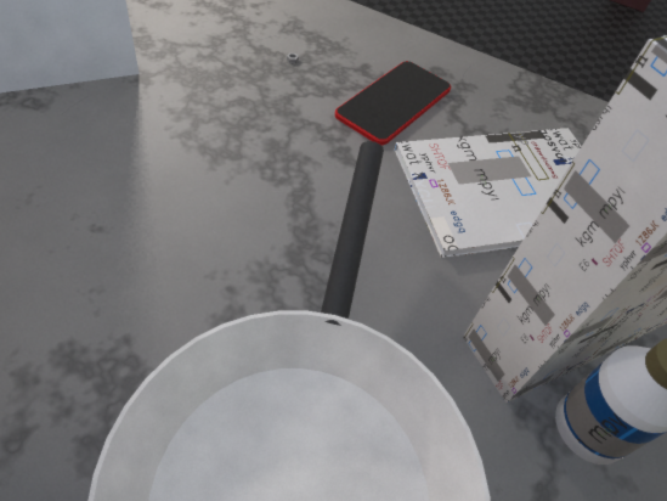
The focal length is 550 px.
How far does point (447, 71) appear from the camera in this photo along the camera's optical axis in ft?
2.275

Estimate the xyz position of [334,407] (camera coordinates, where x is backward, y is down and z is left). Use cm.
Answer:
(-41.7, 11.5, -0.1)

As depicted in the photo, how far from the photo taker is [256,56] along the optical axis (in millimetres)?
666

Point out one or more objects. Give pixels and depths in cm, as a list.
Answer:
- book (485,185): 56.2 cm
- phone (393,102): 63.0 cm
- box (661,197): 26.0 cm
- bottle (629,400): 35.7 cm

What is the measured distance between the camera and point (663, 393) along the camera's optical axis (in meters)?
0.347

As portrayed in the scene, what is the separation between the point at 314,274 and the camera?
1.604 ft

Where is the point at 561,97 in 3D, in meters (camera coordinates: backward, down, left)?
(-0.687, -0.194, -0.289)

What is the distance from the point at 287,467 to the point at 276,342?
86 mm

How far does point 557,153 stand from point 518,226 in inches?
5.08

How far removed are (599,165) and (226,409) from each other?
29.4 centimetres

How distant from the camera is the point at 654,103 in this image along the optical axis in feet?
0.813

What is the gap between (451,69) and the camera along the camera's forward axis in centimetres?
69.6

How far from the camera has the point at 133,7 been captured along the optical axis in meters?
0.698

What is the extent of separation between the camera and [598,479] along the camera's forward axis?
414 millimetres
